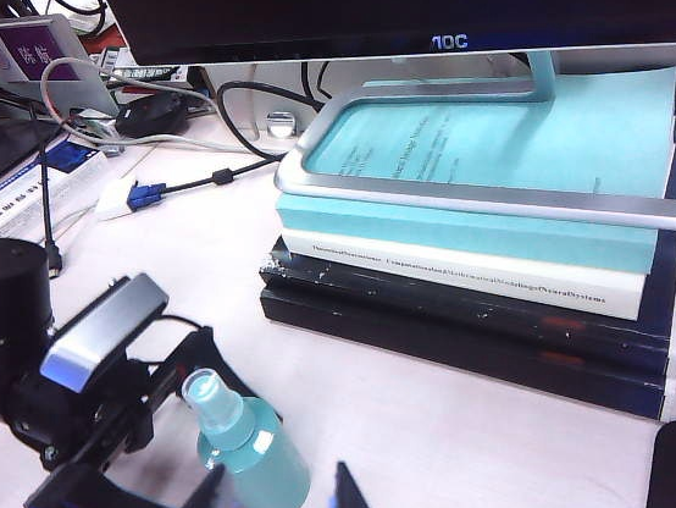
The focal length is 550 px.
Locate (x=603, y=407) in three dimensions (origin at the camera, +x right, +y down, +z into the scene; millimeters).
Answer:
(164, 95, 345)

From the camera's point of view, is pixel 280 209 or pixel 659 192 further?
pixel 280 209

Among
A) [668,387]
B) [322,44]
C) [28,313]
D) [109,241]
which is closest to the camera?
[28,313]

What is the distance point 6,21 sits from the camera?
2.502ft

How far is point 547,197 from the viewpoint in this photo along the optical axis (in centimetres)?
34.3

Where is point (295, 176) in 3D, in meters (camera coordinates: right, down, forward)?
(-0.032, -0.060, 0.428)

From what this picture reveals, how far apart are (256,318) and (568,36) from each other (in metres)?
0.31

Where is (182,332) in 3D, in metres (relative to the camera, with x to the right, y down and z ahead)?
(-0.135, 0.068, 0.481)

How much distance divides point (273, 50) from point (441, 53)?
12.4 centimetres

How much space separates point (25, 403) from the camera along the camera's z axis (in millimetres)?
289

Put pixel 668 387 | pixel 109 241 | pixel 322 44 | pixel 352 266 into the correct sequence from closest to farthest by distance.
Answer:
pixel 668 387, pixel 322 44, pixel 352 266, pixel 109 241

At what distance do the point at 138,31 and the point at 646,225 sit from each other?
1.255 ft

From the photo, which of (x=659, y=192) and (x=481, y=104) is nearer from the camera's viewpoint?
(x=659, y=192)

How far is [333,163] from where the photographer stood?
1.422ft

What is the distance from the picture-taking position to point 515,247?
1.135ft

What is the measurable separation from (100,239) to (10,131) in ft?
1.30

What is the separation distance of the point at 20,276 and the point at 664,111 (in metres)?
0.41

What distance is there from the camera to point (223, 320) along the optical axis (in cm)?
48.0

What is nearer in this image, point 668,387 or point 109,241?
point 668,387

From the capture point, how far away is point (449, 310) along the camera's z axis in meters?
0.37

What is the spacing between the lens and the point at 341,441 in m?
0.37

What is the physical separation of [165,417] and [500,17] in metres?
0.36

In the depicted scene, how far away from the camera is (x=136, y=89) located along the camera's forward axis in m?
0.79
